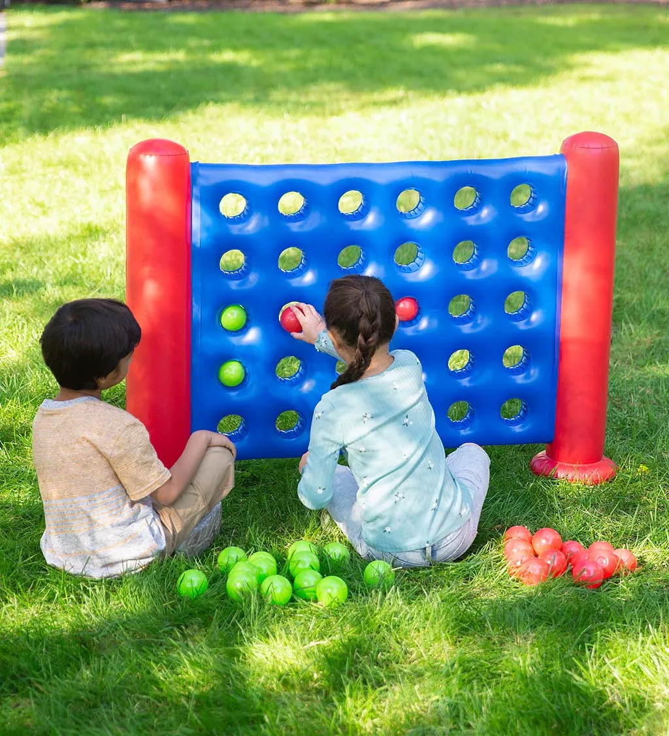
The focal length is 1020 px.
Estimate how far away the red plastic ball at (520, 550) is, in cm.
325.8
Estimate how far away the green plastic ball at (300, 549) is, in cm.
325.4
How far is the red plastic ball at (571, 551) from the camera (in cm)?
327.3
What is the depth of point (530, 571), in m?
3.133
